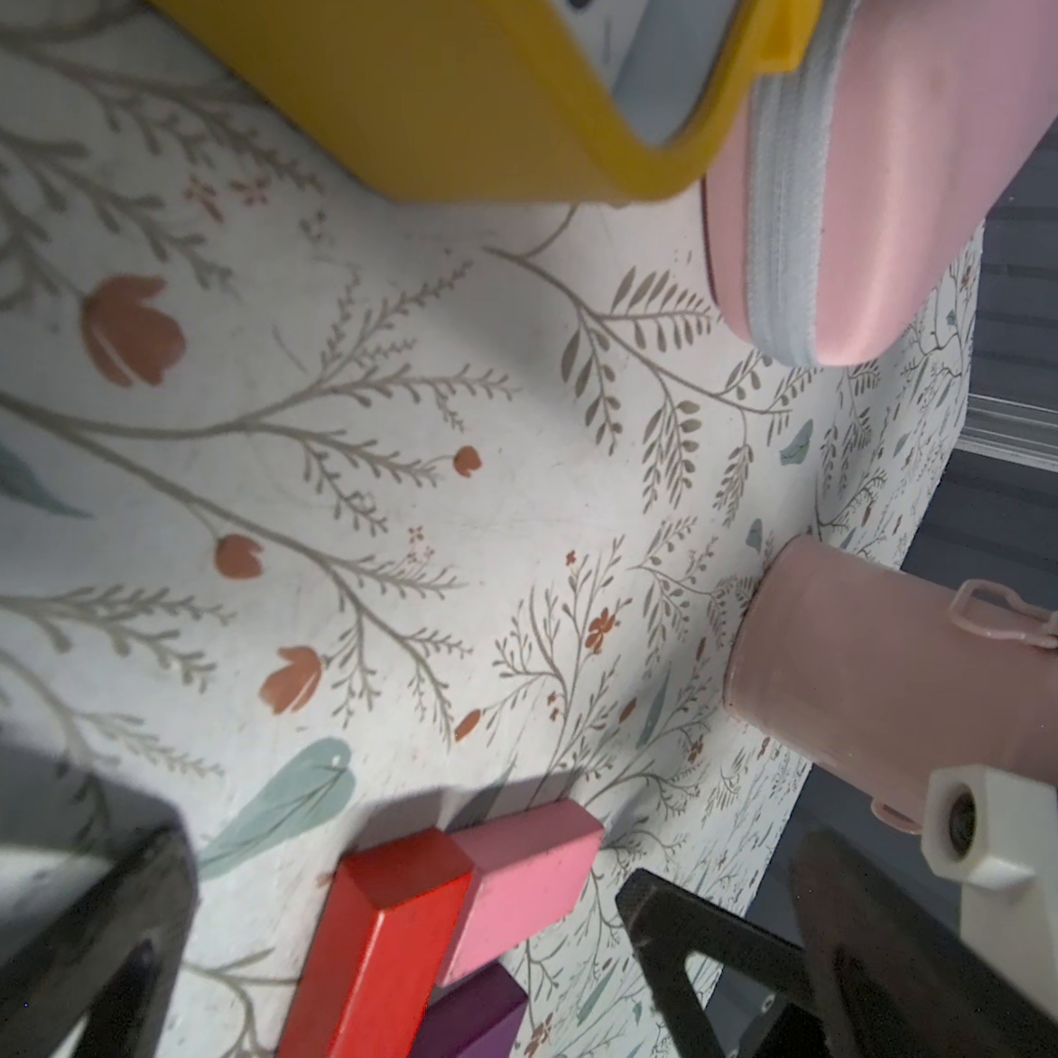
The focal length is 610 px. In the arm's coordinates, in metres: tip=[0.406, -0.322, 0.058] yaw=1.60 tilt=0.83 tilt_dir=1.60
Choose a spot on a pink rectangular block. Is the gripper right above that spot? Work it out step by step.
Pink rectangular block: pixel (532, 852)
Going straight down, the gripper lands at: (366, 740)
Error right in the image: about 0.034 m
Error up in the image: about -0.053 m
Image right, in the arm's axes = (cos(yaw), sin(yaw)) = (cos(1.60), sin(1.60)) = (-0.029, 1.000)
Image up, in the arm's axes = (-sin(yaw), cos(yaw)) = (-1.000, -0.029)
Move = error right * image right + error up * image up = 0.034 * (-0.029, 1.000) + (-0.053) * (-1.000, -0.029) = (0.052, 0.036) m
Target = tip + move = (0.406, -0.322) + (0.052, 0.036) = (0.458, -0.286) m
Length of the move = sqrt(0.052^2 + 0.036^2) = 0.063 m
Lined up (within 0.02 m)? 0.063 >= 0.02, so no
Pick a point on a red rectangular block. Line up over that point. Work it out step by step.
Red rectangular block: pixel (400, 886)
Going straight down, the gripper lands at: (366, 740)
Error right in the image: about -0.002 m
Error up in the image: about -0.030 m
Image right, in the arm's axes = (cos(yaw), sin(yaw)) = (cos(1.60), sin(1.60)) = (-0.029, 1.000)
Image up, in the arm's axes = (-sin(yaw), cos(yaw)) = (-1.000, -0.029)
Move = error right * image right + error up * image up = -0.002 * (-0.029, 1.000) + (-0.030) * (-1.000, -0.029) = (0.030, -0.001) m
Target = tip + move = (0.406, -0.322) + (0.030, -0.001) = (0.436, -0.323) m
Length of the move = sqrt(0.030^2 + (-0.001)^2) = 0.030 m
Already lined up (within 0.02 m)? 0.030 >= 0.02, so no
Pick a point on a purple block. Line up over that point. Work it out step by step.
Purple block: pixel (472, 1022)
Going straight down, the gripper lands at: (366, 740)
Error right in the image: about 0.016 m
Error up in the image: about -0.108 m
Image right, in the arm's axes = (cos(yaw), sin(yaw)) = (cos(1.60), sin(1.60)) = (-0.029, 1.000)
Image up, in the arm's axes = (-sin(yaw), cos(yaw)) = (-1.000, -0.029)
Move = error right * image right + error up * image up = 0.016 * (-0.029, 1.000) + (-0.108) * (-1.000, -0.029) = (0.108, 0.019) m
Target = tip + move = (0.406, -0.322) + (0.108, 0.019) = (0.514, -0.303) m
Length of the move = sqrt(0.108^2 + 0.019^2) = 0.110 m
Already lined up (within 0.02 m)? 0.110 >= 0.02, so no
